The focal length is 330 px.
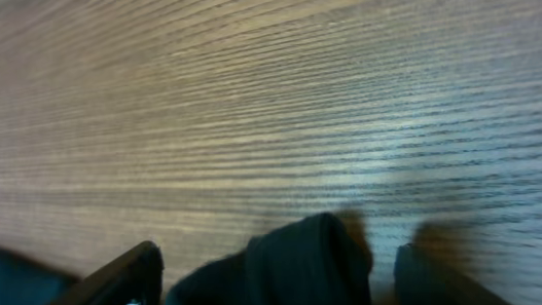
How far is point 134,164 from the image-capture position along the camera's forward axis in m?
0.190

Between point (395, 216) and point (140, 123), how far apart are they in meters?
0.147

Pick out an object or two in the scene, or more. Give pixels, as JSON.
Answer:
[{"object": "black cloth", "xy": [305, 253]}]

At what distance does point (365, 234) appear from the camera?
13.0 centimetres

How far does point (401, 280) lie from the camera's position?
0.092 meters

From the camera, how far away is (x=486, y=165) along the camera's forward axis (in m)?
0.117

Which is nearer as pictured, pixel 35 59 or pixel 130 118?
pixel 130 118

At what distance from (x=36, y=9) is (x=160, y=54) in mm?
160

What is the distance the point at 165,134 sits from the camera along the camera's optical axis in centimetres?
18.5

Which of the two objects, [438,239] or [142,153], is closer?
[438,239]

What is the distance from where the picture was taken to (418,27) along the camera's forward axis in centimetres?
13.7

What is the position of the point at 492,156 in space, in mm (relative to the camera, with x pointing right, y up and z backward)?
(79, -1, -117)

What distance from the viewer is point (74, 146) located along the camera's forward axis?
0.216 meters

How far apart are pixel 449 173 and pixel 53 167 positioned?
0.753ft

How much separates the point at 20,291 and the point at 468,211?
9.50 inches

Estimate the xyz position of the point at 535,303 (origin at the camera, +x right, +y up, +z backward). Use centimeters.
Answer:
(8.3, -4.8, -10.4)

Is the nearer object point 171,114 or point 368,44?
point 368,44

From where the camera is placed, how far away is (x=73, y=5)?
252mm
